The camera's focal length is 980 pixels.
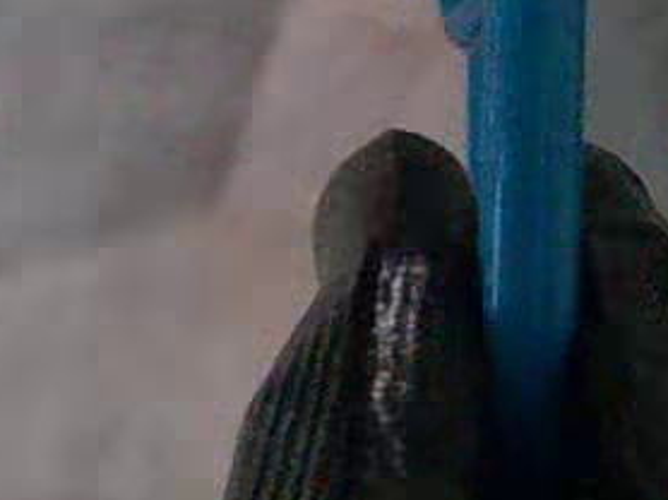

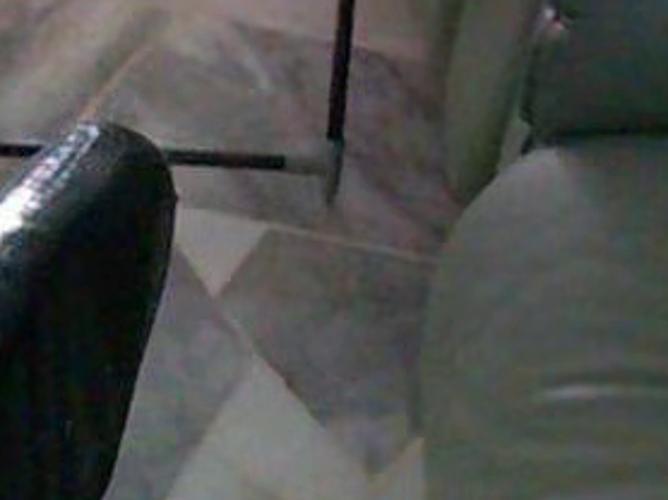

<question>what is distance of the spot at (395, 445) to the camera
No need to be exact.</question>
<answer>Roughly 86 centimeters</answer>
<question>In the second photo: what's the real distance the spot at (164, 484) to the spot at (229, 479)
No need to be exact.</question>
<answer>Roughly 5 centimeters</answer>
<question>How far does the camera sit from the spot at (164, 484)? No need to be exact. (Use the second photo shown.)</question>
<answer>Roughly 82 centimeters</answer>
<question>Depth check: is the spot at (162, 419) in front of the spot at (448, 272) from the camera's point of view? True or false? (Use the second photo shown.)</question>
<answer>False</answer>
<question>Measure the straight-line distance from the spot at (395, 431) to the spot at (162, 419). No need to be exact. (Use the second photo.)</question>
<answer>Roughly 20 centimeters</answer>
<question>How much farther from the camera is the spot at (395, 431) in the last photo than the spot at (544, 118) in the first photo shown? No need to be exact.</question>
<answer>80 centimeters</answer>
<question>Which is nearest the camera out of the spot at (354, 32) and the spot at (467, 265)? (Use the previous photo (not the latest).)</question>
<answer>The spot at (467, 265)</answer>
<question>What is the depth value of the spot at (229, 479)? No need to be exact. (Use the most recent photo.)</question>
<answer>Roughly 83 centimeters</answer>
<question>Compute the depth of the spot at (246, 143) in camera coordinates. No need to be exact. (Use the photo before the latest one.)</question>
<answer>Roughly 80 centimeters</answer>
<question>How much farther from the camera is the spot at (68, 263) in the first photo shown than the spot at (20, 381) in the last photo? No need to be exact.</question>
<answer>67 centimeters</answer>
